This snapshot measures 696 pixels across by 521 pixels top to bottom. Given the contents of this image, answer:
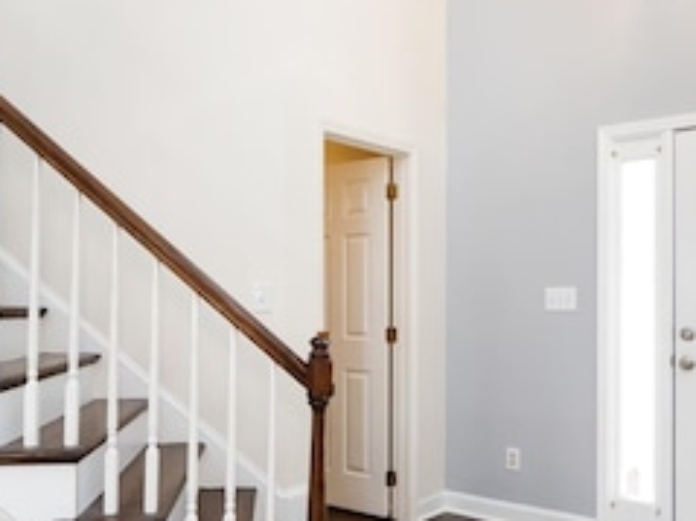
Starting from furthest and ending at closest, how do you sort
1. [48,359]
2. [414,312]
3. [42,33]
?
[414,312], [42,33], [48,359]

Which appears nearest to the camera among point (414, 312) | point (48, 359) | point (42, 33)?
point (48, 359)

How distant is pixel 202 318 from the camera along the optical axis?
329 centimetres

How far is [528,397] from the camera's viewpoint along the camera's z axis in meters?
3.83

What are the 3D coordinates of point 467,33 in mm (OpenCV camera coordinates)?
(652, -1221, 4138)

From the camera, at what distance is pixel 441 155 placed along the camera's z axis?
4.17 meters

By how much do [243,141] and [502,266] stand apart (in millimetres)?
1515

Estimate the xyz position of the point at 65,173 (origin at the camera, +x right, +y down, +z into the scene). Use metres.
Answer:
(-0.81, -0.25, 2.19)

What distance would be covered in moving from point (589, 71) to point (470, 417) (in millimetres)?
1883

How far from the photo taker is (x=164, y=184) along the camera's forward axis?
132 inches

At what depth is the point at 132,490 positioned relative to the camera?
7.76 feet

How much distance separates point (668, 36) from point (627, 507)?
2.20 metres

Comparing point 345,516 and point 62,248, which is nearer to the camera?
point 62,248

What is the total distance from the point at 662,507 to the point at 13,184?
10.5ft

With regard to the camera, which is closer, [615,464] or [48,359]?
[48,359]

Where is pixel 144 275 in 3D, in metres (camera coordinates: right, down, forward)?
(-0.87, 0.07, 3.24)

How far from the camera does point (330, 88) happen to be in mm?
3570

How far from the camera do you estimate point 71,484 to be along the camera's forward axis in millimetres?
2070

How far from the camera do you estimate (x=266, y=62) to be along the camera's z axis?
3.39m

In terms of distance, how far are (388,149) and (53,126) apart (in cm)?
159

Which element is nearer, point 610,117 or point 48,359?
point 48,359

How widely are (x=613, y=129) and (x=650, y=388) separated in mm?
1241

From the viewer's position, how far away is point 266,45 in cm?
340
